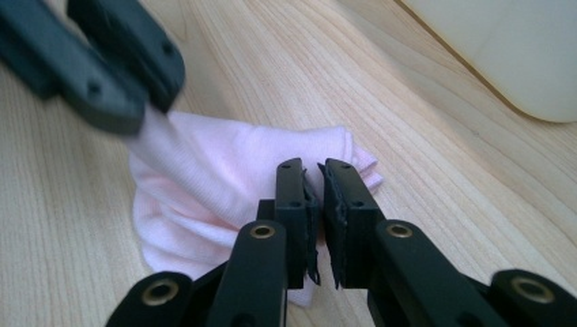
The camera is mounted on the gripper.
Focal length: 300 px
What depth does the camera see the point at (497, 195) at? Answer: 135 mm
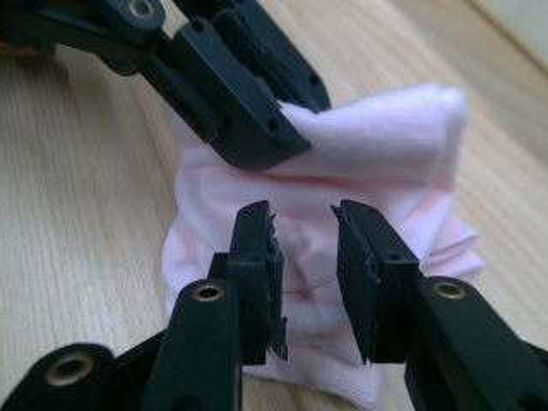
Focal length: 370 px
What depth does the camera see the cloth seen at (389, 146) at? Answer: 82 mm
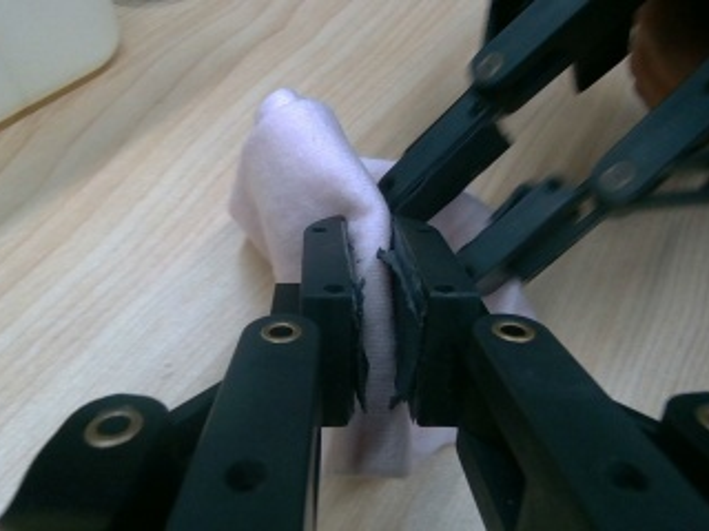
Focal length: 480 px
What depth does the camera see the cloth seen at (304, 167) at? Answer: 92 mm
